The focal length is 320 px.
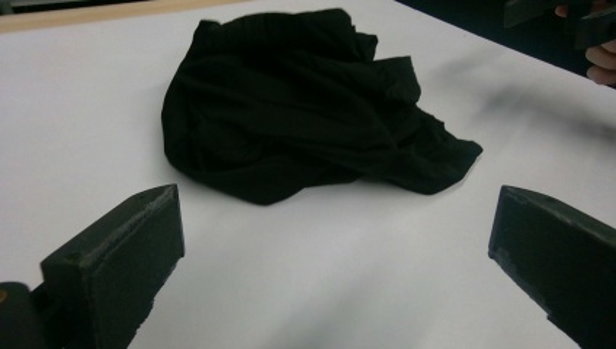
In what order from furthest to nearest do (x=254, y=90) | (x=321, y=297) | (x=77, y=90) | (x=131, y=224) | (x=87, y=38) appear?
(x=87, y=38)
(x=77, y=90)
(x=254, y=90)
(x=321, y=297)
(x=131, y=224)

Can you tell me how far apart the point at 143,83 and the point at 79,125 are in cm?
6.7

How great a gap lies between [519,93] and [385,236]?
0.31 m

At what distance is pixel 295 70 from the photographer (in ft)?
0.69

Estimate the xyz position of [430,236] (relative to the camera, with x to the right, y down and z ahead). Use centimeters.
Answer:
(8.0, 4.0, 20.5)

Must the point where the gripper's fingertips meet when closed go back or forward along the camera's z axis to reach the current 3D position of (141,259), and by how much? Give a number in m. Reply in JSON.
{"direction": "back", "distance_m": 0.043}

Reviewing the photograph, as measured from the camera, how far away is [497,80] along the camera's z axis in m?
0.40

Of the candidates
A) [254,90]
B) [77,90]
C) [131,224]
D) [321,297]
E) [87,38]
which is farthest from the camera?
[87,38]

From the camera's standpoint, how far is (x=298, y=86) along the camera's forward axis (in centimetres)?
21.2

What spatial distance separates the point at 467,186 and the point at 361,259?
4.67 inches

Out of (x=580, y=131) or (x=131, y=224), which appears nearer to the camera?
(x=131, y=224)

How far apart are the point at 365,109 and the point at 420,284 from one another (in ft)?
0.36

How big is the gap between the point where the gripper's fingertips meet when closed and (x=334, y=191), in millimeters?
105

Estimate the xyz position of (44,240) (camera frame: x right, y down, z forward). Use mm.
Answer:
(-133, 33, 158)

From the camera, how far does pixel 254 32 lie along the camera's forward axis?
0.669ft

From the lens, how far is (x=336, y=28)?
220 mm

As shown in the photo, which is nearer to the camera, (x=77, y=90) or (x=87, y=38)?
(x=77, y=90)

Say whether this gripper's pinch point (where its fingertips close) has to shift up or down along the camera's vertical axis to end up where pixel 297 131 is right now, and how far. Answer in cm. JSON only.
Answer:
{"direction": "up", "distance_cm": 3.3}

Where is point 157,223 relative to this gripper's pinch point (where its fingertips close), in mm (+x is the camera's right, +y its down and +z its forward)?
(-46, 4, -37)

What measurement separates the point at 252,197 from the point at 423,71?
294mm

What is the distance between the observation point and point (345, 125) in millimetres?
193

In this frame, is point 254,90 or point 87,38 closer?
point 254,90

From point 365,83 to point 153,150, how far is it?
0.500 feet

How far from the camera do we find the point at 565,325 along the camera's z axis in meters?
0.06

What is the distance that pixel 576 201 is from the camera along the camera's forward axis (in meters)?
0.26

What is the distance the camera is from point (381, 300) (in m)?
0.17

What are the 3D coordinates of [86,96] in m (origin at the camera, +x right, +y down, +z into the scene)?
(-0.172, -0.061, 0.243)
